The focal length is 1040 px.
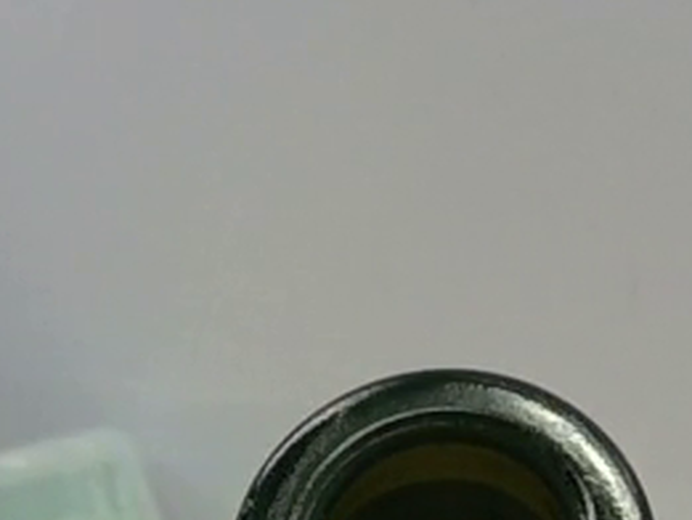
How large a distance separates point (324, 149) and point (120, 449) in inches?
9.96

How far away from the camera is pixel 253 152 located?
62.4cm

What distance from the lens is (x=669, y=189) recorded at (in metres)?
0.494

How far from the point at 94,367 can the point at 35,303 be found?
0.059m

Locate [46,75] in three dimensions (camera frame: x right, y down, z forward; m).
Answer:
(-0.177, -0.108, 0.689)

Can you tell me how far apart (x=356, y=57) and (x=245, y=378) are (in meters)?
0.223

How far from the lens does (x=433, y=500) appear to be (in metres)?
0.105

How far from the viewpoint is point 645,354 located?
52.4 cm

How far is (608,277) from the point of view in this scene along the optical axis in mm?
524

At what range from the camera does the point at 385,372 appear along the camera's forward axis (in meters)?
0.618

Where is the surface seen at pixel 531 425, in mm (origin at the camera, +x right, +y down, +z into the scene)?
(17, 15, 92)

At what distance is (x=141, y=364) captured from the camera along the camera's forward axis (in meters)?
0.725

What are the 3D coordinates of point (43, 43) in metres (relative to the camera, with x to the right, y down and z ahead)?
(-0.176, -0.126, 0.683)

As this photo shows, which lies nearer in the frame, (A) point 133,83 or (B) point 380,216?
(B) point 380,216

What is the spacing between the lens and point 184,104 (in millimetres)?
640

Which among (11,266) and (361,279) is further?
(11,266)

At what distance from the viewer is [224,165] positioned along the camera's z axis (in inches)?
25.14

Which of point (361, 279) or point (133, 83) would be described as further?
point (133, 83)

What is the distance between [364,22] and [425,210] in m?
0.100

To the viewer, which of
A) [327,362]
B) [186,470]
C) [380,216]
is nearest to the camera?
[380,216]

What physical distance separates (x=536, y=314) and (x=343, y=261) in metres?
0.121

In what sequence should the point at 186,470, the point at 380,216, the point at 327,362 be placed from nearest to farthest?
the point at 380,216, the point at 327,362, the point at 186,470
